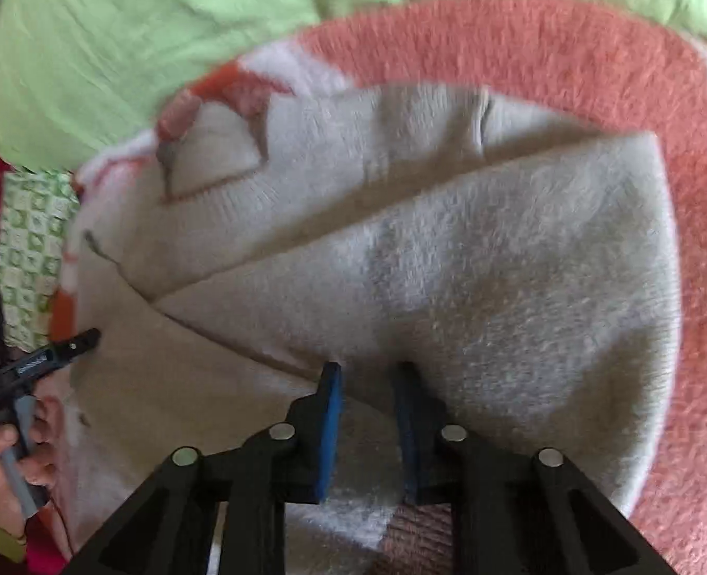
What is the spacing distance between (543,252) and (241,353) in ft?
0.397

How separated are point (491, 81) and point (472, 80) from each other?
0.010 m

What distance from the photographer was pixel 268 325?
12.6 centimetres

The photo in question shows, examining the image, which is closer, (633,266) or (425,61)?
(633,266)

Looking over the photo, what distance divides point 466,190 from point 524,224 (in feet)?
0.080

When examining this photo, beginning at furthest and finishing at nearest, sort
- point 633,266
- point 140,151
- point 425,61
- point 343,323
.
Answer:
1. point 140,151
2. point 425,61
3. point 343,323
4. point 633,266

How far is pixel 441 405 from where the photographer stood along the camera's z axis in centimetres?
8.5

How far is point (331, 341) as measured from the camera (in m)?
0.117

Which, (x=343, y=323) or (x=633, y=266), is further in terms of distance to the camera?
(x=343, y=323)

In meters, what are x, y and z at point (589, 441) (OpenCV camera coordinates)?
(0.068, 0.045, 0.067)

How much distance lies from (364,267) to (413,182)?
43 millimetres

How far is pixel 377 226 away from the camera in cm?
11.9

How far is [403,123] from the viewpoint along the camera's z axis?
14.0 cm

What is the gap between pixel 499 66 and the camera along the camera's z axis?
4.74 inches

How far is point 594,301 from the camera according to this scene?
0.076 meters

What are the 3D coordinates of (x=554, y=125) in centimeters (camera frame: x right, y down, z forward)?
(8.2, -6.8, 10.2)

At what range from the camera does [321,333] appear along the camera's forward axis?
0.389ft

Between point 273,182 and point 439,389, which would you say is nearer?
point 439,389

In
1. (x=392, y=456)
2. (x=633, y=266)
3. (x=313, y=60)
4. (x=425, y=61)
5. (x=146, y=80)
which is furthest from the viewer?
(x=146, y=80)

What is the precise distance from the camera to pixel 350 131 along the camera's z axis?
0.153 meters

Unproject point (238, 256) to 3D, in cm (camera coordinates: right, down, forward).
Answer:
(-5.9, -1.6, 15.5)

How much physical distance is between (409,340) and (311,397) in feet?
0.124

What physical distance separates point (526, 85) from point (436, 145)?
62 millimetres
